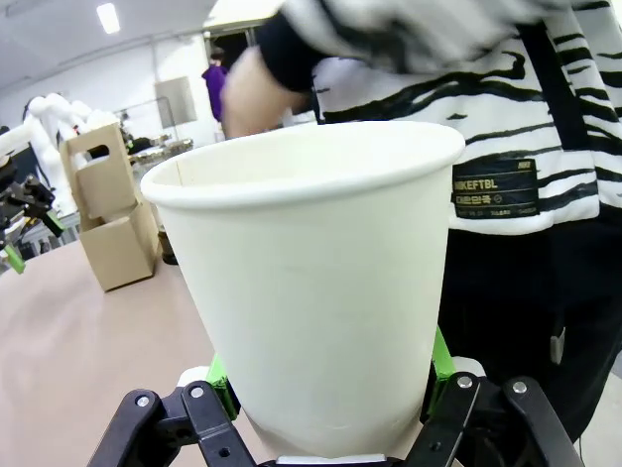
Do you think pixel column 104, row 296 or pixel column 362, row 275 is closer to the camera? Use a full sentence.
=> Of the two, pixel column 104, row 296 and pixel column 362, row 275, the one nearest the camera is pixel column 362, row 275.
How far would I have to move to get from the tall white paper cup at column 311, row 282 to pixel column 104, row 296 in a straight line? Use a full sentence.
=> Measured point to point, the tall white paper cup at column 311, row 282 and pixel column 104, row 296 are 489mm apart.
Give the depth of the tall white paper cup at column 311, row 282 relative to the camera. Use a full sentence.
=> Along the camera's viewing axis, the tall white paper cup at column 311, row 282 is 67mm out.
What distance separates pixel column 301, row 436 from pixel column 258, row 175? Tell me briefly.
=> Pixel column 301, row 436 and pixel column 258, row 175 are 86mm apart.
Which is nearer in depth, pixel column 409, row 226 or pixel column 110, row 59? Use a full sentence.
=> The nearer to the camera, of pixel column 409, row 226 and pixel column 110, row 59, is pixel column 409, row 226.
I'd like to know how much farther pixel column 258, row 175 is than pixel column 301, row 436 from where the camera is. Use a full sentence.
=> The distance from the camera to pixel column 258, row 175 exceeds that to pixel column 301, row 436 by 31mm.
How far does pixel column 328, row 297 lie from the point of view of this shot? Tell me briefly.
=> Pixel column 328, row 297 sits 68mm from the camera.
